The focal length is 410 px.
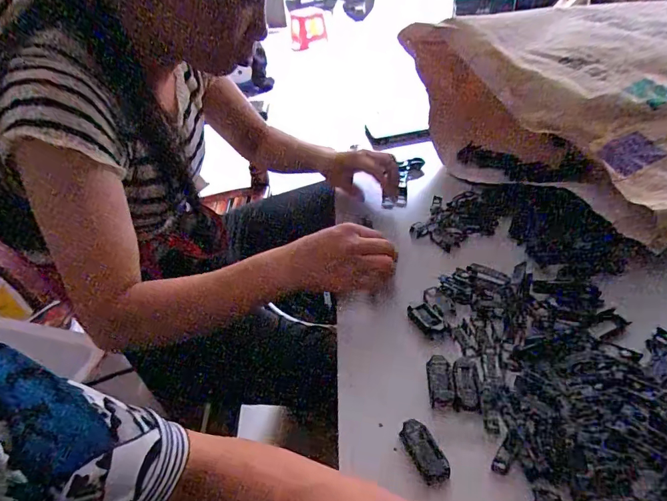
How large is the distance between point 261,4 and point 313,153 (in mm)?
236

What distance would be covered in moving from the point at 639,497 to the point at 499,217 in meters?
0.336

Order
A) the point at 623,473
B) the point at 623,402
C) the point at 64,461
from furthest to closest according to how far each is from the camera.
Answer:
the point at 623,402, the point at 623,473, the point at 64,461

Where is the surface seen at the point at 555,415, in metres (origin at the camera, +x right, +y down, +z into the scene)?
(0.182, 0.135, 0.338)

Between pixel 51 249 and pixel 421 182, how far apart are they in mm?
507

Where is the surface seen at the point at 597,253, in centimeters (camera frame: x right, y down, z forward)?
(29.9, 0.3, 46.7)

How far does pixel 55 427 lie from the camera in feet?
0.700

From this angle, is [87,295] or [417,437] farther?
[87,295]

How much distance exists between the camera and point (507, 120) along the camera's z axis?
2.044 feet

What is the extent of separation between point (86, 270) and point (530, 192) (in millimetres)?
549

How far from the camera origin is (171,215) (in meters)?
0.597

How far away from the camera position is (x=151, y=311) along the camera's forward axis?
468 millimetres

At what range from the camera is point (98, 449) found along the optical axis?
0.224 m

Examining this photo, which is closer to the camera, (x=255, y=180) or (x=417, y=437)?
(x=417, y=437)

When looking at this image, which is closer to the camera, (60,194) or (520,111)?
(60,194)

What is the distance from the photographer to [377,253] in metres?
0.454

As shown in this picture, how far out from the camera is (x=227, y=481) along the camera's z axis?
255 mm

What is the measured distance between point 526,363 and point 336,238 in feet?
0.741

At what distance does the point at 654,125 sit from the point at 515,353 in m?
0.364

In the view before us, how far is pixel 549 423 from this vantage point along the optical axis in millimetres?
334

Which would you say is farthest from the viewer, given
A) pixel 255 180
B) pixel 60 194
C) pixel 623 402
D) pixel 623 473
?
pixel 255 180

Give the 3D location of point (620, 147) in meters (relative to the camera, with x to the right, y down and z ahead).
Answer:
(0.363, -0.130, 0.522)

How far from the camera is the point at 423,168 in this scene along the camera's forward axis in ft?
2.262
